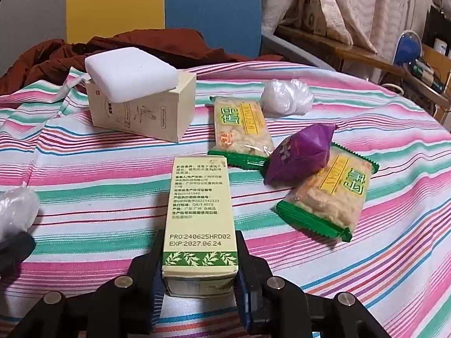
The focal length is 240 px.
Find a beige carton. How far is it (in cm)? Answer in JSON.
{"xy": [200, 253], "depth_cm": 9.1}
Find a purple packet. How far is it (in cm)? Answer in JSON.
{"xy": [301, 153], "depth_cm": 15.7}
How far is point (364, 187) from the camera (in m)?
0.149
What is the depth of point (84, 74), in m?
0.273
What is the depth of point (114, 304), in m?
0.065
